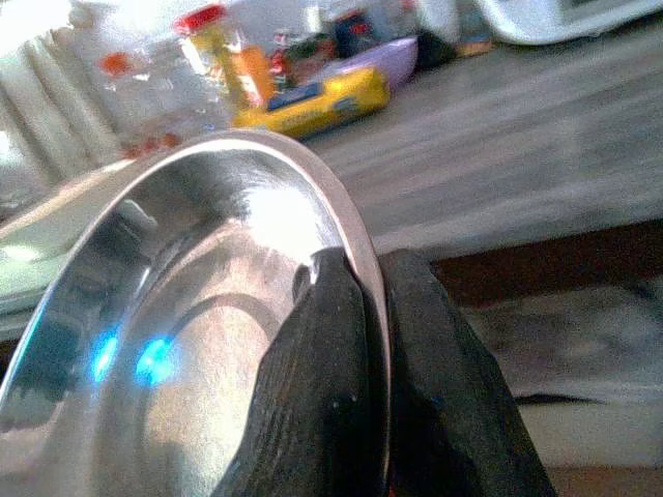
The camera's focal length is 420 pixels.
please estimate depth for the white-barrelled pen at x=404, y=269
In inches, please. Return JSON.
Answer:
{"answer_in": null}
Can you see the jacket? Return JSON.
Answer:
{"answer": false}
